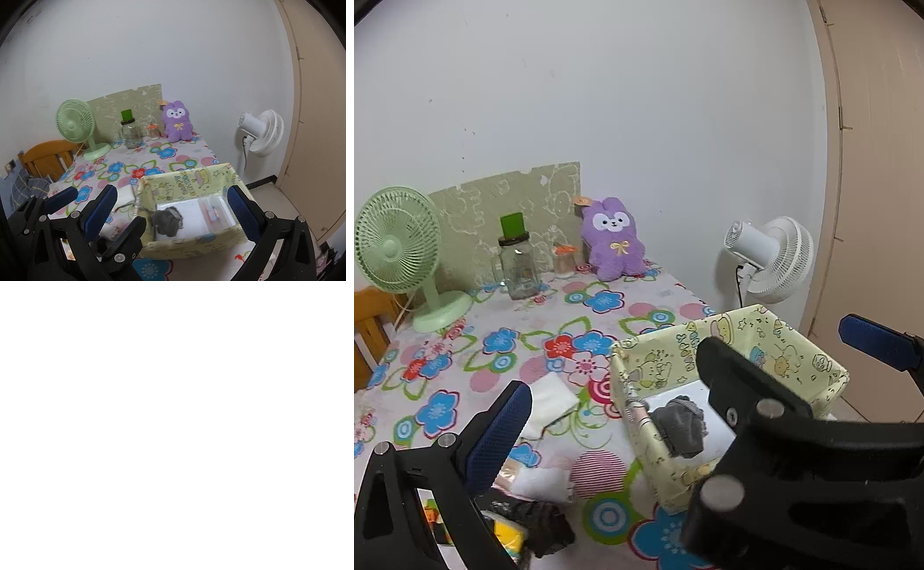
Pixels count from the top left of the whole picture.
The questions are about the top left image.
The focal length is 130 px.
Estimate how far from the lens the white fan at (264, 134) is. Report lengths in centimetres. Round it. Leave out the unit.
59
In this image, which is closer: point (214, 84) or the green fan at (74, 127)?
green fan at (74, 127)
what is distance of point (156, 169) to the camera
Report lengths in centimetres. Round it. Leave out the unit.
46
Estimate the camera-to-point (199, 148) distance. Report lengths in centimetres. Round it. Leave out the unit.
55
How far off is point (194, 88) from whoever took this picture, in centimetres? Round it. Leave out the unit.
67
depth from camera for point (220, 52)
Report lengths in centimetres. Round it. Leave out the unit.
58
